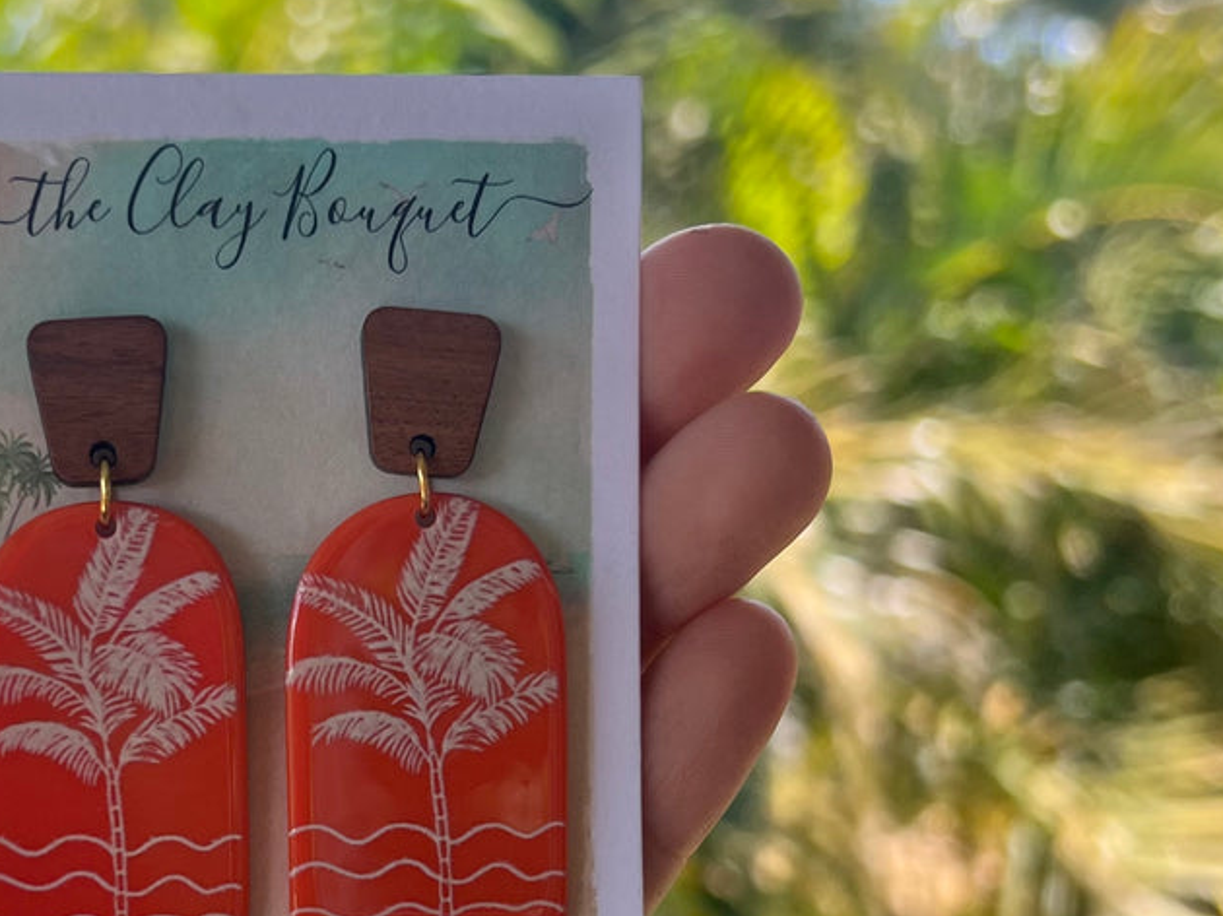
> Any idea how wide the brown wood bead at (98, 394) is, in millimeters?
approximately 11 millimeters
